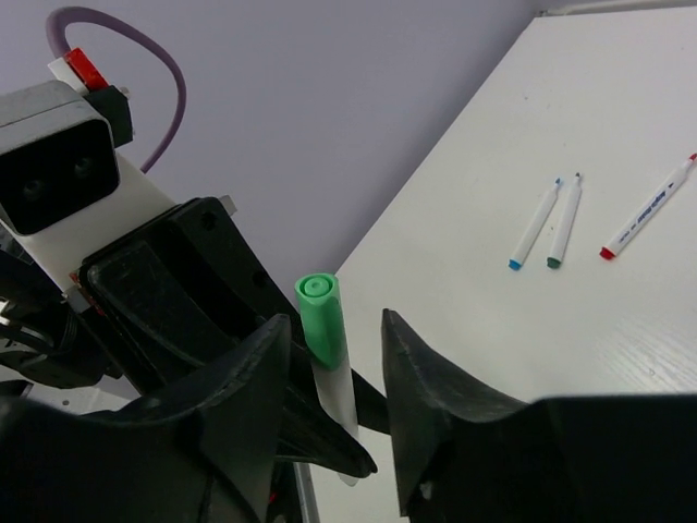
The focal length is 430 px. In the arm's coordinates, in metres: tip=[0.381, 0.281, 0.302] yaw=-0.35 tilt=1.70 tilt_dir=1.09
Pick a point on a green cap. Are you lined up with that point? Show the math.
Green cap: at (316, 289)
Going straight down, the gripper lands at: (658, 521)
Offset right in the picture ≈ 0.015 m, after correcting for the viewing angle (in raw pixels, the point is left of the landing spot)
Offset up in the picture ≈ -0.011 m, after correcting for the viewing angle (in raw pixels, the point is above the landing spot)
Picture right, in the arm's axes = (cos(yaw), sin(yaw)) = (cos(-0.35), sin(-0.35)) = (0.939, -0.343)
Picture up, in the arm's axes = (-sin(yaw), cos(yaw)) = (0.343, 0.939)
Move = offset right × picture right + offset up × picture up = 0.015 × (0.939, -0.343) + (-0.011) × (0.343, 0.939) = (0.010, -0.015) m
Goal = tip + move = (0.381, 0.281) + (0.010, -0.015) = (0.391, 0.266) m
Length of the move = √(0.010² + (-0.015)²) = 0.018 m
Lined up (within 0.02 m)? 0.018 < 0.02, so yes
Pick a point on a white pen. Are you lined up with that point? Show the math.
White pen: at (548, 202)
Going straight down, the gripper lands at: (658, 521)
Offset right in the picture ≈ 0.052 m, after correcting for the viewing angle (in raw pixels, the point is left of the landing spot)
Offset up in the picture ≈ 0.298 m
Picture right, in the arm's axes = (cos(yaw), sin(yaw)) = (cos(-0.35), sin(-0.35)) = (0.939, -0.343)
Picture up, in the arm's axes = (-sin(yaw), cos(yaw)) = (0.343, 0.939)
Move = offset right × picture right + offset up × picture up = 0.052 × (0.939, -0.343) + 0.298 × (0.343, 0.939) = (0.151, 0.262) m
Goal = tip + move = (0.381, 0.281) + (0.151, 0.262) = (0.532, 0.543) m
Length of the move = √(0.151² + 0.262²) = 0.302 m
Lined up (within 0.02 m)? 0.302 ≥ 0.02, so no
